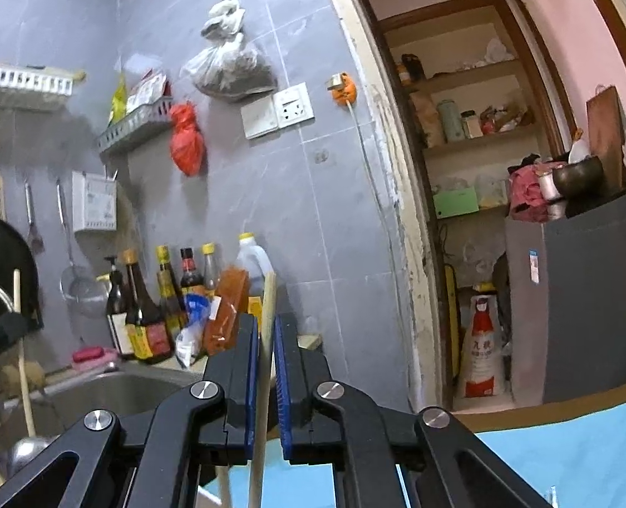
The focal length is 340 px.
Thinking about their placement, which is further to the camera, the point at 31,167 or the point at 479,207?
the point at 479,207

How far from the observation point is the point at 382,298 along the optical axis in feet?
2.258

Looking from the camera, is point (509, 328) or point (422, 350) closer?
point (422, 350)

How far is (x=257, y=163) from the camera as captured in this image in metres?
0.749

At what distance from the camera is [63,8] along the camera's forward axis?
0.663 meters

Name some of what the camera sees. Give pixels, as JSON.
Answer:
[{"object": "pale chopstick", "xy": [262, 386]}, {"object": "counter", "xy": [307, 339]}]

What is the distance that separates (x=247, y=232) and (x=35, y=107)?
0.673 m

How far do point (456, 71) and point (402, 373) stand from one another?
5.494 ft

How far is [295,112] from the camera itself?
0.690 m

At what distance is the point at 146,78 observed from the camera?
0.834 metres

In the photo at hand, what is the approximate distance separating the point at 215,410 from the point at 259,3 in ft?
2.954

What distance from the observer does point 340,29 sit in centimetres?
62.7

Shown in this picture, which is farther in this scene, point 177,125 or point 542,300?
point 542,300

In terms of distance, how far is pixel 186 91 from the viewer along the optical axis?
79.9 cm

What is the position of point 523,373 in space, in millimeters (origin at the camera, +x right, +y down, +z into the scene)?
(867, 485, 1132)

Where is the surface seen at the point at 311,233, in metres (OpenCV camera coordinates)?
(-0.002, -0.044, 0.725)

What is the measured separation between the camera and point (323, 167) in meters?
0.694

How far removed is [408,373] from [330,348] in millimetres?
184
